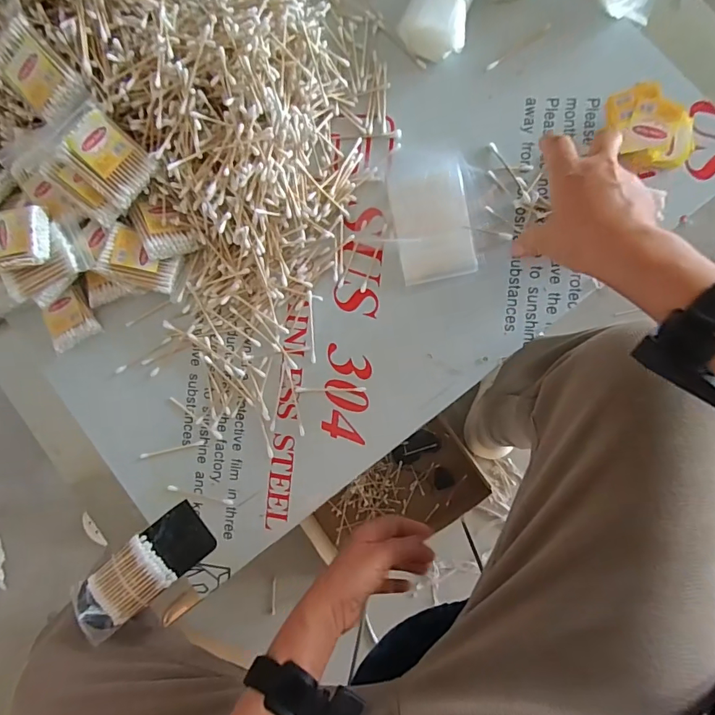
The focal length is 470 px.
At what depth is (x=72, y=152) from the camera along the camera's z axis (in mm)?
425

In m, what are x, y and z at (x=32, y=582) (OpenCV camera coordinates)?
(-0.739, 0.511, 1.008)

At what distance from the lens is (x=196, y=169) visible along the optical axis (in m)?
0.448

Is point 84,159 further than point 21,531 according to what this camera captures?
No

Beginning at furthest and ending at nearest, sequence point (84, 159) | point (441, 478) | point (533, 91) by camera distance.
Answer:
point (441, 478) → point (533, 91) → point (84, 159)

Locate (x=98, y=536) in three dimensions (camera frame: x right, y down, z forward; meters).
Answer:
(-0.625, 0.430, 1.081)

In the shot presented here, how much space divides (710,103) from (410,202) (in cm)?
28.3

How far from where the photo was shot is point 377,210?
472mm

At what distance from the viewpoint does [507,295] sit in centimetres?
45.7

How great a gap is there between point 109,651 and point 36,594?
0.760 meters

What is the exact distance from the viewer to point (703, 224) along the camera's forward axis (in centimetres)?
87.7

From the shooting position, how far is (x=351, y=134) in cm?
48.3

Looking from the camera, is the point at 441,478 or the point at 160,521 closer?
the point at 160,521

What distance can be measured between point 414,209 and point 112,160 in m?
0.287

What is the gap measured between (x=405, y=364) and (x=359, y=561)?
0.189 m

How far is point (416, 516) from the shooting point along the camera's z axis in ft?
2.934

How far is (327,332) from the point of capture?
472 mm

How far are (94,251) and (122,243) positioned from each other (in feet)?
0.099

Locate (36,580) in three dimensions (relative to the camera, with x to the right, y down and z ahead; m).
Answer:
(-0.732, 0.507, 1.010)

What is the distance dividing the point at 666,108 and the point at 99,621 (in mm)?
732

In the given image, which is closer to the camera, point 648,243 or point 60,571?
point 648,243

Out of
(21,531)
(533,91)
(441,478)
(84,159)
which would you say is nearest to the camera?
(84,159)

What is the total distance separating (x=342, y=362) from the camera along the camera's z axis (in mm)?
469
